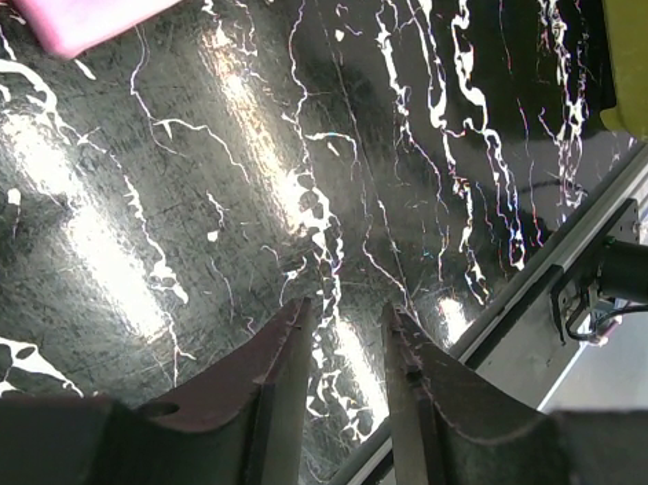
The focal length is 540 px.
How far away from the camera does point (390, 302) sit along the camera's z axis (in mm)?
375

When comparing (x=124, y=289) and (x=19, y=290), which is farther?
(x=124, y=289)

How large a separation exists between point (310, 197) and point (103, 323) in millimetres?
130

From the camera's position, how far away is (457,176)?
40.1 cm

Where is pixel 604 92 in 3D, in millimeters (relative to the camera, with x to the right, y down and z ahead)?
(290, -155, 535)

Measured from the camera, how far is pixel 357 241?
1.129 feet

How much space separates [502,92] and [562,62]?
98 mm

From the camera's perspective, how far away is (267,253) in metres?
0.301

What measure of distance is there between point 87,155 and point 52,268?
0.164 feet

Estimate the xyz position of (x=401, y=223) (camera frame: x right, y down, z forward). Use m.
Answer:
(0.053, -0.013, 0.368)

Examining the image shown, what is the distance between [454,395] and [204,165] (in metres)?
0.212

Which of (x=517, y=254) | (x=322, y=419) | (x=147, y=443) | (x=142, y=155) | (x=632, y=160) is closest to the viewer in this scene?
(x=147, y=443)

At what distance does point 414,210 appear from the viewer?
0.375 meters

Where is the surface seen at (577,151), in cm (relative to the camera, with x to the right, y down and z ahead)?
(25.2, -9.0, 51.9)

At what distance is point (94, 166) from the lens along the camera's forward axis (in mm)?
236

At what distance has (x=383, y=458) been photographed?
399mm

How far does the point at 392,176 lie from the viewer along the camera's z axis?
0.355m

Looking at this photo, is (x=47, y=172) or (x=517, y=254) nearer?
(x=47, y=172)

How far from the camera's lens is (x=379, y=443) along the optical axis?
1.292 feet

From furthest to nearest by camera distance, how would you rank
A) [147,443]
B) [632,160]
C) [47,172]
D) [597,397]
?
1. [597,397]
2. [632,160]
3. [47,172]
4. [147,443]

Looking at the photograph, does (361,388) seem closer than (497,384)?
Yes

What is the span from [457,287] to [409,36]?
0.640ft

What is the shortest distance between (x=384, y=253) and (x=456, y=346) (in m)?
0.128
